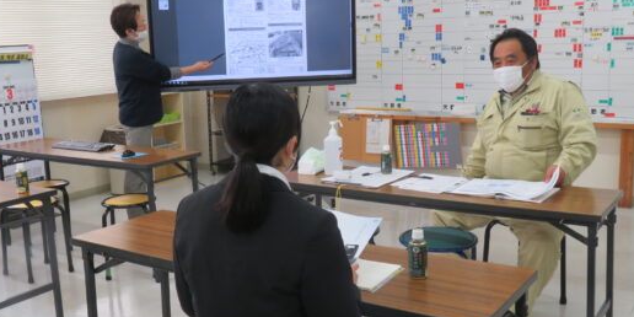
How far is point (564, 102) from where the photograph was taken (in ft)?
9.90

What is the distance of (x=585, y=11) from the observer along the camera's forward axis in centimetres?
497

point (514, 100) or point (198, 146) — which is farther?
point (198, 146)

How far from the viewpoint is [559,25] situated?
505cm

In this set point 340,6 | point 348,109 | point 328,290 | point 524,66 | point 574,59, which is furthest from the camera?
point 348,109

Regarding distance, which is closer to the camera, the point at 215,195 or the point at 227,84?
the point at 215,195

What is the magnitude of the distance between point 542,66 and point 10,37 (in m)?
3.99

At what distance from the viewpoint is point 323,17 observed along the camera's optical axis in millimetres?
3887

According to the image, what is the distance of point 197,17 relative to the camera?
380 cm

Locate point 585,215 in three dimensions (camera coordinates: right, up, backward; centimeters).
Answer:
(92, -20, -239)

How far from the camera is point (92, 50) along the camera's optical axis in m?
5.79

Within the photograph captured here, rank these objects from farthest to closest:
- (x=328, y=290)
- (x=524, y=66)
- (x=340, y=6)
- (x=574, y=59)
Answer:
(x=574, y=59), (x=340, y=6), (x=524, y=66), (x=328, y=290)

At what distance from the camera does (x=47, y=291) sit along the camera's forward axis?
3402 millimetres

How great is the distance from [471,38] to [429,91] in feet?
1.74

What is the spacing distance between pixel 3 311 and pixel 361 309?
245 centimetres

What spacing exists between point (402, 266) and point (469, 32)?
3720 millimetres

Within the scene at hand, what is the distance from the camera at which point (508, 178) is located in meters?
3.15

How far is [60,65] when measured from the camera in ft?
18.1

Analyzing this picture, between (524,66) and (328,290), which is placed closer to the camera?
(328,290)

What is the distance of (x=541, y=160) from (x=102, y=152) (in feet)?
8.17

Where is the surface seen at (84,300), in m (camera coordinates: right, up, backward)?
(-1.22, -0.75, -3.56)

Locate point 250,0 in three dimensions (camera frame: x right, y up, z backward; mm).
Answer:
(-369, 868, -3789)

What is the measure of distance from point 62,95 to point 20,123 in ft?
1.69
